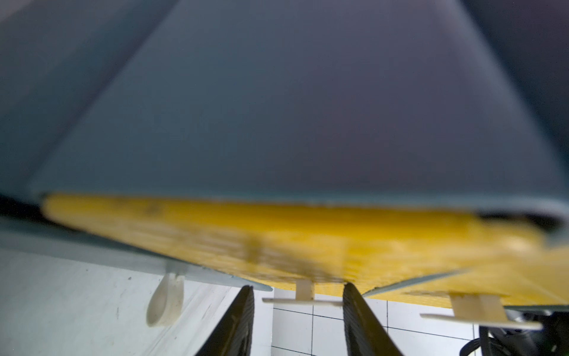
The front-to-back separation from the point at <182, 343> back to the point at <387, 313> is 27 cm.
Comparing the point at <67, 307> with the point at <147, 336>, the object at greater depth is the point at <147, 336>.
Of the point at <283, 327> and the point at <81, 308>, the one with the larger depth is the point at <283, 327>.
The depth of the point at <120, 284> is 12 cm.
Straight-line distance, the point at <67, 307> to the point at <147, 336>: 6 cm.
